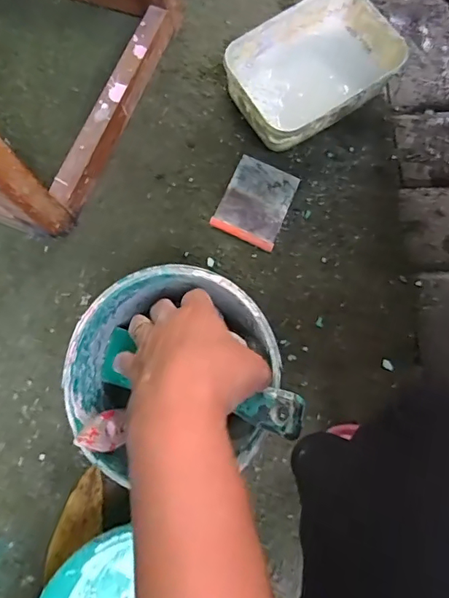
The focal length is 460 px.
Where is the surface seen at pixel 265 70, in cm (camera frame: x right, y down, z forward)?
(5.4, -30.0, 54.7)

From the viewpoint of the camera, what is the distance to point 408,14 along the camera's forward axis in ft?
1.994

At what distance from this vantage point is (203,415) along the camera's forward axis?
0.872 feet

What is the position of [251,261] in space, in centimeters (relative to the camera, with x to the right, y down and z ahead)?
(3.0, -5.4, 55.7)

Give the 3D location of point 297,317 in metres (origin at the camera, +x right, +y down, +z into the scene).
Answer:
(0.082, 0.011, 0.557)

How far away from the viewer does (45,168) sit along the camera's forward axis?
56.6 centimetres

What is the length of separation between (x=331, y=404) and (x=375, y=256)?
17.6 centimetres

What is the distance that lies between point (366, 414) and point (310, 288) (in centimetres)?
14.5

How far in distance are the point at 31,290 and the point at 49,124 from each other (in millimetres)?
222

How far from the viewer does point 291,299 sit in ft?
1.826

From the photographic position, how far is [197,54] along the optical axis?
583 millimetres

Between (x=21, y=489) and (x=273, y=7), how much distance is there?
68.3 cm

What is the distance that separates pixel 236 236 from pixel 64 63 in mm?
352

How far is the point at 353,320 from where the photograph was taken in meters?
0.558

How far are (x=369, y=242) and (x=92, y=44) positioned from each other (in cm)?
46.8

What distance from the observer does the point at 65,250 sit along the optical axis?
0.554 metres

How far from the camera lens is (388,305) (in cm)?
56.3

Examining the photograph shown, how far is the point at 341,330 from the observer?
55.6cm
